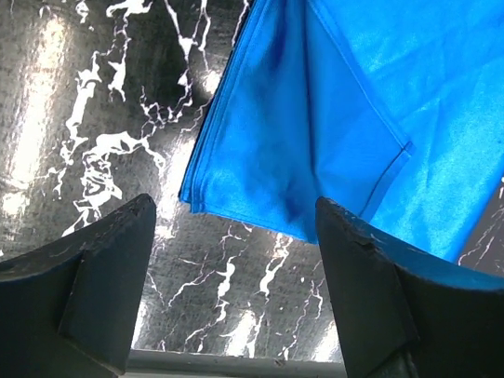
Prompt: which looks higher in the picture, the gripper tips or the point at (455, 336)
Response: In the picture, the gripper tips appear higher than the point at (455, 336).

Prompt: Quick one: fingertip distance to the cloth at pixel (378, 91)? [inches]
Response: About 6.1 inches straight-line.

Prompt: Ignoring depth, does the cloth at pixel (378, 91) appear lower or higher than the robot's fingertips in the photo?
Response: In the photo, the cloth at pixel (378, 91) appears higher than the robot's fingertips.

